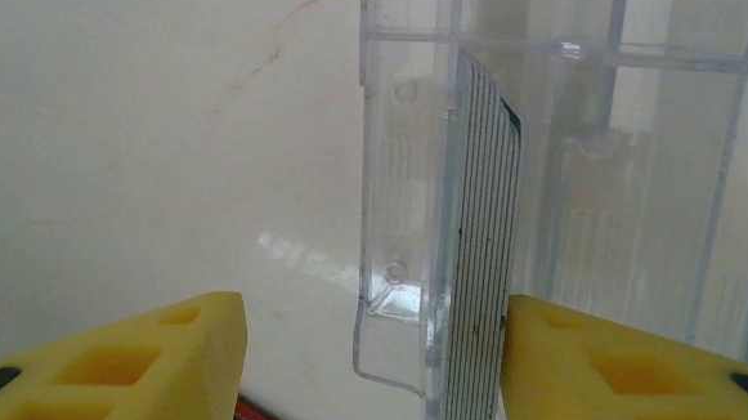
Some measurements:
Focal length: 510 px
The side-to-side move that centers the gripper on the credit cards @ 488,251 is 20 mm to the right.
